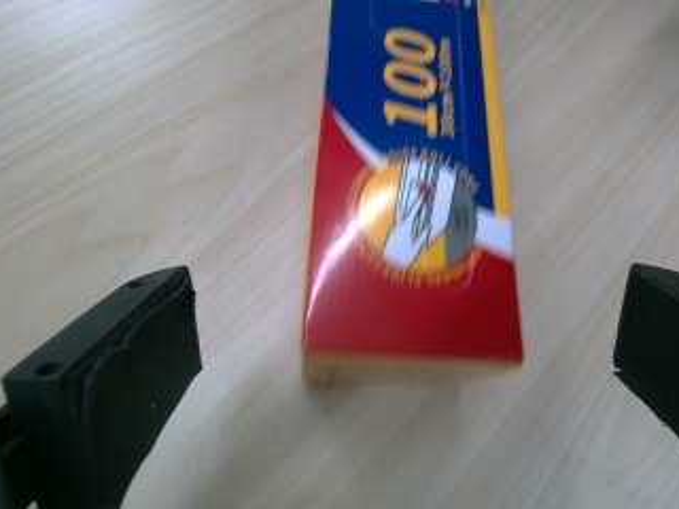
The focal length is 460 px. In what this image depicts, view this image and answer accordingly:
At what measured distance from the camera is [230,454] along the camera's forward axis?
140mm

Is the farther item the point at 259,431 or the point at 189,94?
the point at 189,94

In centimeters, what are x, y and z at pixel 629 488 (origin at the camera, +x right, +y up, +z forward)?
(9.7, -7.9, 14.9)

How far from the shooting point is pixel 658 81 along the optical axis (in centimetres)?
22.1

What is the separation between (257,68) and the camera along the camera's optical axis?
19.3 cm

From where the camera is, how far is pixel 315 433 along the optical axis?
0.474ft

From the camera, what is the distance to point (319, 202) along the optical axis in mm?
128

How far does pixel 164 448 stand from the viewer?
0.138 metres

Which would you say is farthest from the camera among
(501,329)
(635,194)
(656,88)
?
(656,88)

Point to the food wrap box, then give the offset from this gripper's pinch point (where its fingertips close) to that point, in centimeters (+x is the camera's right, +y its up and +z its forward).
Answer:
(416, 200), offset (0.7, 2.3, 1.7)

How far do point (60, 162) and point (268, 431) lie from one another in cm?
11.9

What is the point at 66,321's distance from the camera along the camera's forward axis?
0.481 ft

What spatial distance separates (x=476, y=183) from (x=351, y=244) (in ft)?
0.142

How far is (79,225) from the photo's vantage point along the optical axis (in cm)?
16.0

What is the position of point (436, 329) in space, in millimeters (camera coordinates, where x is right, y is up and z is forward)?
(25, -19, 117)

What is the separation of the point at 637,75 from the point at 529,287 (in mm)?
136

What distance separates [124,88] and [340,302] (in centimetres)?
13.1

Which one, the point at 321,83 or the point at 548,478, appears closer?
the point at 548,478
